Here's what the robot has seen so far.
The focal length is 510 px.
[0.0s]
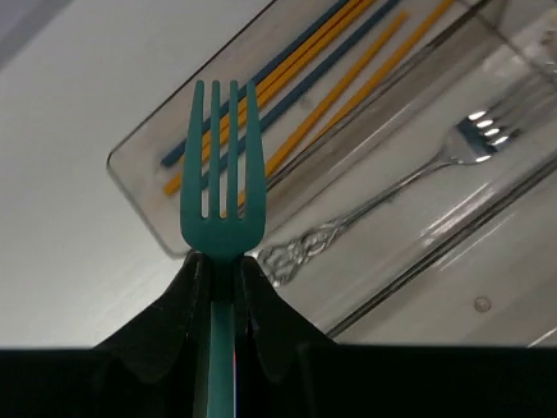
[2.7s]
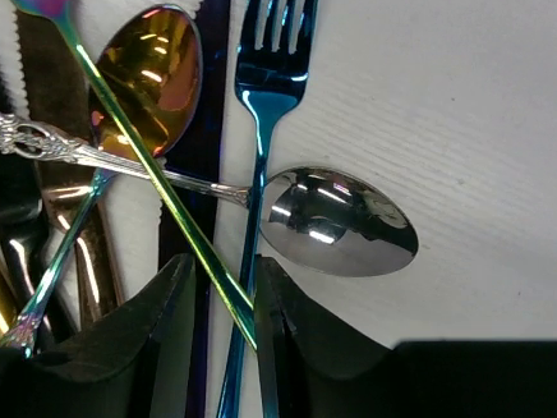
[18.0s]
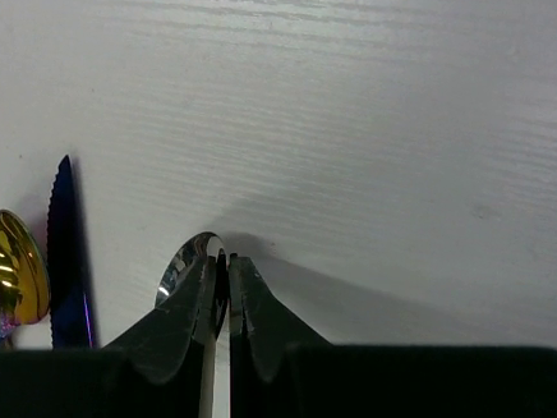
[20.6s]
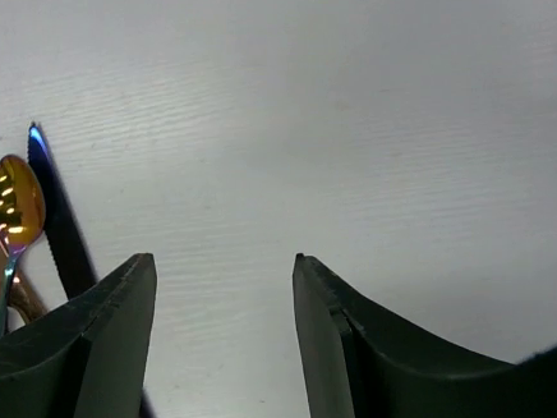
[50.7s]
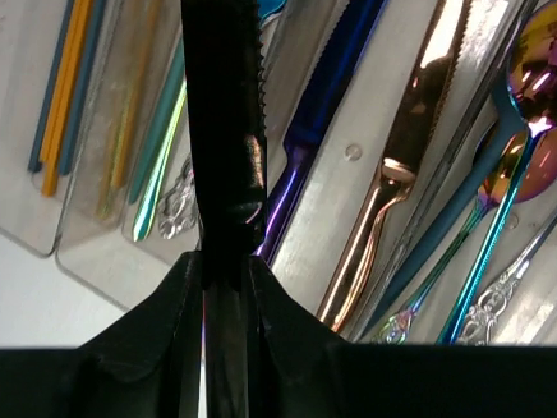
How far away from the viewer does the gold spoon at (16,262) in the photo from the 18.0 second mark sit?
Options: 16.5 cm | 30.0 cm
16.5 cm
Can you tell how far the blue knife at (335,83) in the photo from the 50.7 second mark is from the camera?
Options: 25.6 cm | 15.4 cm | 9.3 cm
25.6 cm
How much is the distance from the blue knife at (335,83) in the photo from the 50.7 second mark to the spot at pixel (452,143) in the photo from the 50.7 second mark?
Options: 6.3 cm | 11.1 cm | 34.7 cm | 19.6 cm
6.3 cm
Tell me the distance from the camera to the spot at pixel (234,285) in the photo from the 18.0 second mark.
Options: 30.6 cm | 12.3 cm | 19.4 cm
12.3 cm
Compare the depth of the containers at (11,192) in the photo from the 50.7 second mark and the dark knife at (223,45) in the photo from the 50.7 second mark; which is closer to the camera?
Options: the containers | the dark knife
the dark knife
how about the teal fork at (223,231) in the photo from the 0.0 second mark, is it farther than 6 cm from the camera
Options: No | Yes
Yes
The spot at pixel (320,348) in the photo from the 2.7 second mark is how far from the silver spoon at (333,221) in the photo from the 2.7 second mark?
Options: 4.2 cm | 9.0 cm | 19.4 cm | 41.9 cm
9.0 cm
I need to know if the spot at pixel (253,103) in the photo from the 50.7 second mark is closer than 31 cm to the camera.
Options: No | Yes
Yes
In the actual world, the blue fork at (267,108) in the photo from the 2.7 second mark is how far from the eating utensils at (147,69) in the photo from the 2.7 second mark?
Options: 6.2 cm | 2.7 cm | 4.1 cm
4.1 cm
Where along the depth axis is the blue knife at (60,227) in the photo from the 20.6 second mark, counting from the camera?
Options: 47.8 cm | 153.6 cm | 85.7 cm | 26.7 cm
26.7 cm
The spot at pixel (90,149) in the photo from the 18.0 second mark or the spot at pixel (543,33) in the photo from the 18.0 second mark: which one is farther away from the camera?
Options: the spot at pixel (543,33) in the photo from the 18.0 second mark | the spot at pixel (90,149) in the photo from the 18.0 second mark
the spot at pixel (90,149) in the photo from the 18.0 second mark
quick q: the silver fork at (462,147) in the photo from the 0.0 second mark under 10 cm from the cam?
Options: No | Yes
No
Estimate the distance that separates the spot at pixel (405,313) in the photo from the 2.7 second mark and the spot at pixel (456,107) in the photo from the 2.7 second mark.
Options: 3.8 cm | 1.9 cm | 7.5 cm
7.5 cm
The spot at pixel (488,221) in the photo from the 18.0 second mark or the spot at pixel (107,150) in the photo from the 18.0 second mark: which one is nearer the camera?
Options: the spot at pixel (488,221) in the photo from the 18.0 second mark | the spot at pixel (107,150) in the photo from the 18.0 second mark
the spot at pixel (488,221) in the photo from the 18.0 second mark
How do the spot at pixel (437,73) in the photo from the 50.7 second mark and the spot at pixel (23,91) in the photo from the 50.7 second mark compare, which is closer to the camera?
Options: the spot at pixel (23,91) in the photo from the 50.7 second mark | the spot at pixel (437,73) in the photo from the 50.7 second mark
the spot at pixel (437,73) in the photo from the 50.7 second mark
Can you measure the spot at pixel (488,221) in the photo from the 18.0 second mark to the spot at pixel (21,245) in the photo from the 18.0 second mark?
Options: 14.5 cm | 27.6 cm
14.5 cm
